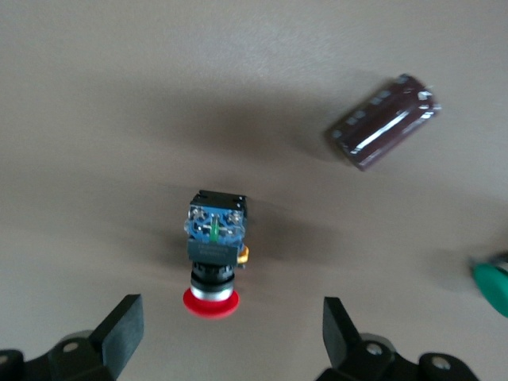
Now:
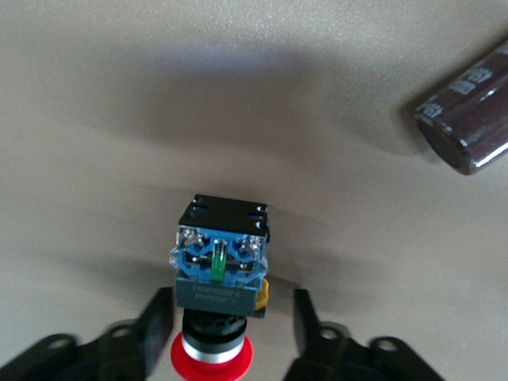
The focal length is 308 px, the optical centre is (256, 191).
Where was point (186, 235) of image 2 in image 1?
[194, 212]
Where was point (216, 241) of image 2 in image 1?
[212, 215]
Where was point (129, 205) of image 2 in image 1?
[156, 198]
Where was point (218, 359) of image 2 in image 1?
[215, 298]
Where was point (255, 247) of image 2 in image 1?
[237, 219]
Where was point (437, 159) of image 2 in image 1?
[350, 164]
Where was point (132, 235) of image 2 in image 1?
[158, 218]
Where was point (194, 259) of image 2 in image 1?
[199, 228]
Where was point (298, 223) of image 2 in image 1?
[267, 207]
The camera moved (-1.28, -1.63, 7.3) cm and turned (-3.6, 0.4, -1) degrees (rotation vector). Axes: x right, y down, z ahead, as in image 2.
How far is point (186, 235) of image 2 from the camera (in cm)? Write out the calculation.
Same point in image 1: (194, 212)
Lens distortion: small
With the camera's turn undone = (194, 212) rotated by (3.6, -0.4, 1) degrees = (192, 192)
Shift in y = 192 - 235 = -43 px
Pixels from centre = 192 - 191 = 1 px
Depth = (focal length · move down - pixels from centre · move ahead) / shift = (308 · (-1.63) - 1 · 7.3) / (-43) = (-502.04 - 7.3) / (-43) = -509.34 / (-43) = 11.8 cm
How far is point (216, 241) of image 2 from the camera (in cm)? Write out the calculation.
Same point in image 1: (212, 215)
Lens distortion: small
With the camera's turn undone = (212, 215) rotated by (3.6, -0.4, 1) degrees = (210, 195)
Shift in y = 195 - 241 = -46 px
Pixels from centre = 195 - 191 = 4 px
Depth = (focal length · move down - pixels from centre · move ahead) / shift = (308 · (-1.63) - 4 · 7.3) / (-46) = (-502.04 - 29.2) / (-46) = -531.24 / (-46) = 11.5 cm
